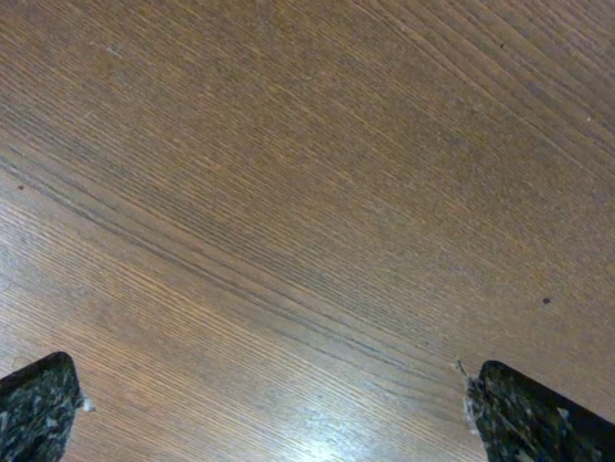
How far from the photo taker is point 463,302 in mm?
249

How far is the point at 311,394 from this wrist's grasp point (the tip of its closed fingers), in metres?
0.170

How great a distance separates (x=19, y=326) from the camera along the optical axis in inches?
8.81

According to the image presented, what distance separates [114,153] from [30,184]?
0.047 meters

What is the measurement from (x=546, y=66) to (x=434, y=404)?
20.4 cm

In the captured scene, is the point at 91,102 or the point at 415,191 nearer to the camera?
the point at 91,102

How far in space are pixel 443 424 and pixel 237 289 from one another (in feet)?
0.518

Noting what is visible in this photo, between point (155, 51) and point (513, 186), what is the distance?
0.202 metres

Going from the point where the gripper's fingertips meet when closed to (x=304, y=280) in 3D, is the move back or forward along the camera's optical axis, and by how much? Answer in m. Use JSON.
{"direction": "forward", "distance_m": 0.140}

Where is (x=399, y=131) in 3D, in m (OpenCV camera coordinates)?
(0.048, -0.052, 0.223)

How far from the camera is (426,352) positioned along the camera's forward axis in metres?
0.254

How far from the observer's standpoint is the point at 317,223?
229 mm

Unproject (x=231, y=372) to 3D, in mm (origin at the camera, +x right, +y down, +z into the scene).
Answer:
(-45, 84, 243)

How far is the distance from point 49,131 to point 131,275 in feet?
0.278

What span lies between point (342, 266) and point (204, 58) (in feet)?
0.430

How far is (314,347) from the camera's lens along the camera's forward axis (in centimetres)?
24.5

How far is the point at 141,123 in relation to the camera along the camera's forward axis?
0.681 ft

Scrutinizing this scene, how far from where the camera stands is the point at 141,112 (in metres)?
0.206

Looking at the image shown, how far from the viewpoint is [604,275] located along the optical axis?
0.255 meters

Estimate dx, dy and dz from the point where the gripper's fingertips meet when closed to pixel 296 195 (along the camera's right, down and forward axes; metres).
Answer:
(0.000, -0.053, 0.129)

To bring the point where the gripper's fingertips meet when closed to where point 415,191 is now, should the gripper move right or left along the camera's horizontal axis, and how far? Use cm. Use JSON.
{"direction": "right", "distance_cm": 6.5}

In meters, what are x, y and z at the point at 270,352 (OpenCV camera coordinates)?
(-0.022, 0.071, 0.243)

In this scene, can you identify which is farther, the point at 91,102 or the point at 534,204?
the point at 534,204

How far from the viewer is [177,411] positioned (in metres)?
0.245
